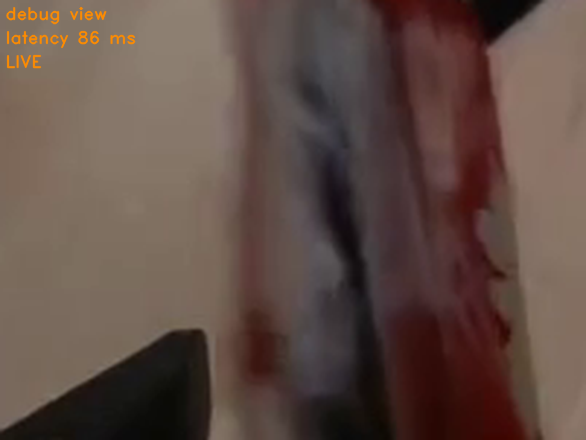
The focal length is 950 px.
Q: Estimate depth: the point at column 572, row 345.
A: About 411 millimetres.
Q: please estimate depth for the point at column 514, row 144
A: Roughly 412 millimetres from the viewpoint.
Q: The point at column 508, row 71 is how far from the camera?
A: 419 millimetres or so.
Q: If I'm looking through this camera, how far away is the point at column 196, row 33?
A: Looks like 360 millimetres.
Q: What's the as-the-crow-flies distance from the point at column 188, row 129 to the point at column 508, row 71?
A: 155 millimetres
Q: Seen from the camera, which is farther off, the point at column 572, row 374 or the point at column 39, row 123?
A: The point at column 572, row 374 is deeper.
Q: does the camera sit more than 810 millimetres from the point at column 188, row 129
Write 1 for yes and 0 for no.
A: 0
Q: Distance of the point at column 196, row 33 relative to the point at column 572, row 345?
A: The distance is about 210 millimetres.
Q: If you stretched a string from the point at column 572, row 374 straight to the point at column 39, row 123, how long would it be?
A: Just about 245 millimetres.
